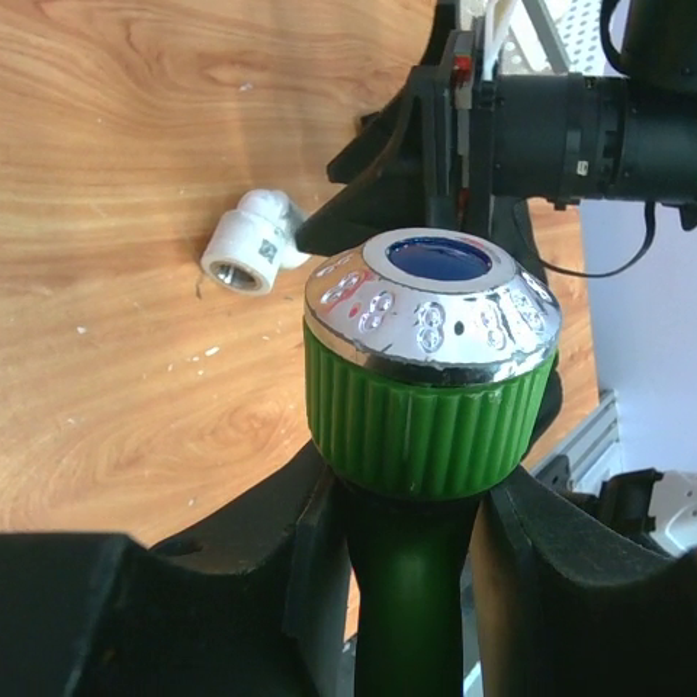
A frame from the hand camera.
To put the fitting on the opposite side of the green tap in the camera's view, should it be moved right or left?
Right
If the arm swaps the places of the fitting and the green tap, which way does the fitting travel in the image, left or right?
Right
Would the green tap take up less of the picture if it were relocated to the fitting's position?
Yes
If the items were listed from top to bottom as they appear in the image, would the green tap come after the fitting?
Yes
